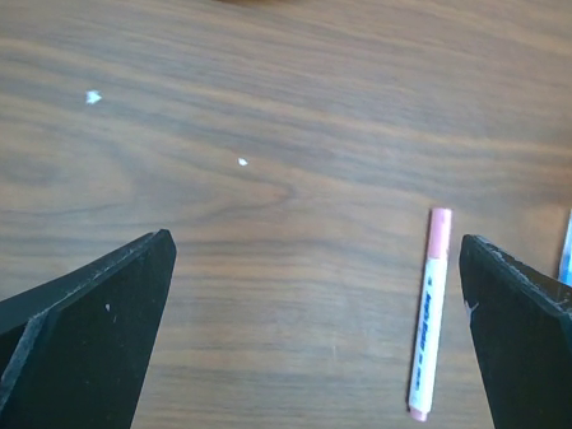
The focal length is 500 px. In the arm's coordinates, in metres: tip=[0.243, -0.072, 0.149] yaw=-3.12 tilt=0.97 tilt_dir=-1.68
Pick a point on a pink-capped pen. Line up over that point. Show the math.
Pink-capped pen: at (423, 372)
Going straight down, the gripper lands at: (276, 237)
Offset right in the image ≈ 0.086 m
Offset up in the image ≈ -0.079 m
Image right, in the arm's axes = (cos(yaw), sin(yaw)) = (cos(-3.12), sin(-3.12)) = (-1.000, -0.022)
Image up, in the arm's axes = (-sin(yaw), cos(yaw)) = (0.022, -1.000)
Move = offset right · image right + offset up · image up = 0.086 · (-1.000, -0.022) + (-0.079) · (0.022, -1.000) = (-0.088, 0.077) m
New position = tip + move = (0.243, -0.072) + (-0.088, 0.077) = (0.155, 0.005) m
Distance to move = √((-0.088)² + 0.077²) = 0.117 m
Lined up before moving (within 0.02 m)? 0.117 ≥ 0.02, so no
